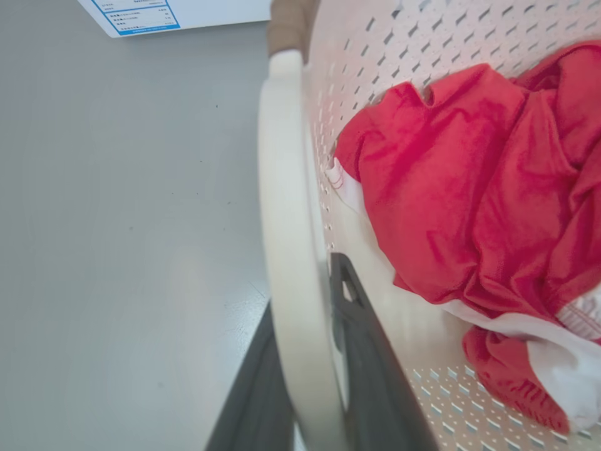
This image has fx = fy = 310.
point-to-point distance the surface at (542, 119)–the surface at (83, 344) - 335 mm
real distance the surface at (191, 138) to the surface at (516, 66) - 222 mm
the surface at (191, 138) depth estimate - 216 mm
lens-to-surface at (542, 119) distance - 163 mm
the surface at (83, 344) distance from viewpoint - 225 mm
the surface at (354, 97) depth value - 167 mm
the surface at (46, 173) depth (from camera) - 221 mm
